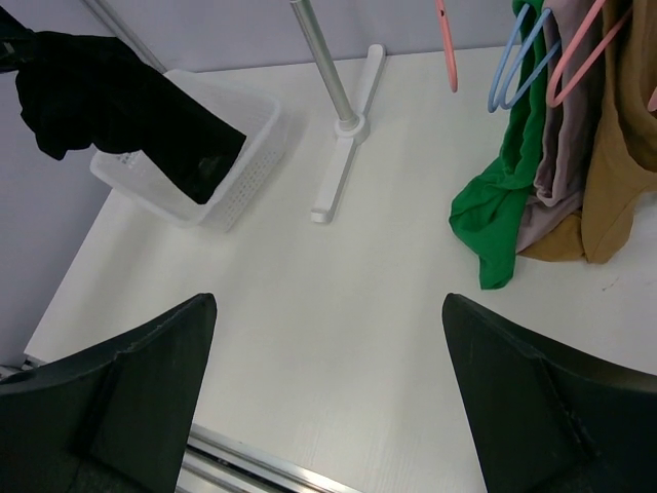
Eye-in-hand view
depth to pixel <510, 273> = 19.2 inches.
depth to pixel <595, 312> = 17.9 inches.
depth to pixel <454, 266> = 21.1 inches.
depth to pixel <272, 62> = 33.7 inches.
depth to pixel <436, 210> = 22.8 inches.
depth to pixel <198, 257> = 27.5 inches.
